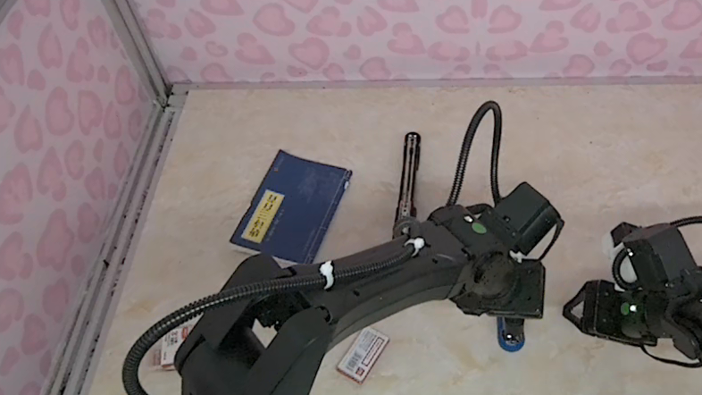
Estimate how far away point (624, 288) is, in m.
0.81
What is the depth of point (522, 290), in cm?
79.6
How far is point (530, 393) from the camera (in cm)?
87.6
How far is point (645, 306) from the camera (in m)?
0.77
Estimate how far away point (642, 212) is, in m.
1.06
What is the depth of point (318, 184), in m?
1.07
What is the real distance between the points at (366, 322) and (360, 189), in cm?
53.3
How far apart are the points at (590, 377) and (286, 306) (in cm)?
52.4
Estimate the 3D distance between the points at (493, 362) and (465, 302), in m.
0.14
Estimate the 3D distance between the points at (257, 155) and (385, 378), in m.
0.44
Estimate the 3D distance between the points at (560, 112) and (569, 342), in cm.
43.3
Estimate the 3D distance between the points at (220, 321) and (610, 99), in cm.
88.0
